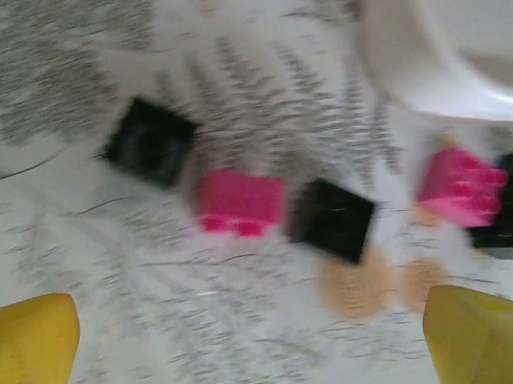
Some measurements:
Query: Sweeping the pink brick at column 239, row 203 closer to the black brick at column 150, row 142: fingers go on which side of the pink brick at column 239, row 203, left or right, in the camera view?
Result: right
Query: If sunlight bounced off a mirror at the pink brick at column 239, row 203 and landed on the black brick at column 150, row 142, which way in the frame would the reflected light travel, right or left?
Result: left
